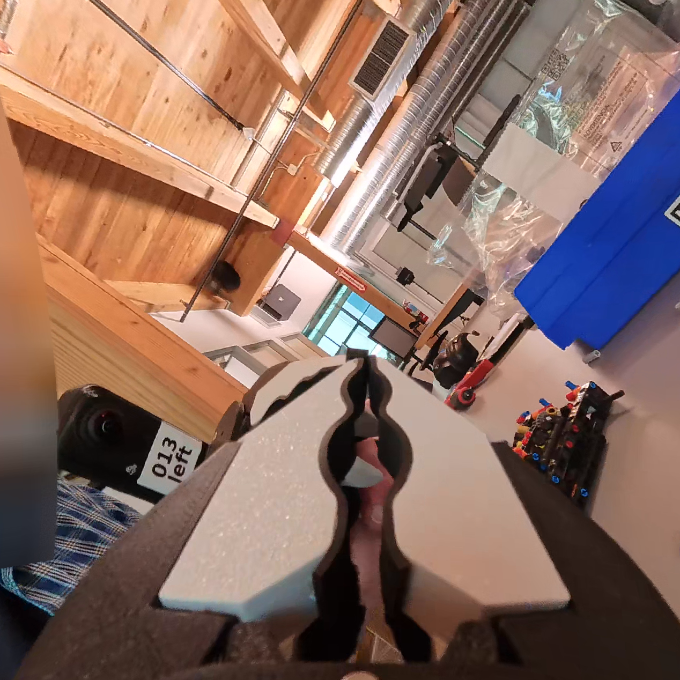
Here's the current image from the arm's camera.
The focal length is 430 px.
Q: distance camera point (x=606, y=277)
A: 38.0 cm.
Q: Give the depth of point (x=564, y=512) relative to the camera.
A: 7.2 cm.
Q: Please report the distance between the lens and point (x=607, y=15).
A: 34.7 cm.
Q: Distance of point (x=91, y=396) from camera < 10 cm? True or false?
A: False.
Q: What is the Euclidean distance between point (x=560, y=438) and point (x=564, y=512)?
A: 24.8 cm.
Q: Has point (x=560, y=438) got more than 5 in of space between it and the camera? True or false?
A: True.
